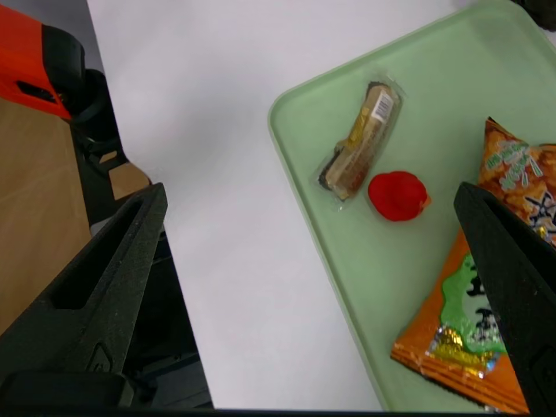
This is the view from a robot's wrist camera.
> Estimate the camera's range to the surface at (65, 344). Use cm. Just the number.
6.4
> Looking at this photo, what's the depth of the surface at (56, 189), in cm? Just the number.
144.9
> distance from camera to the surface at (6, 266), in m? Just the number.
1.410
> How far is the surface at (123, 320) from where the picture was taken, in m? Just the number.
0.086
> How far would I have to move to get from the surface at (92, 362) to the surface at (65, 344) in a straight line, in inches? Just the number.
0.4
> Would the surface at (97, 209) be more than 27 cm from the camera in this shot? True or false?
True.
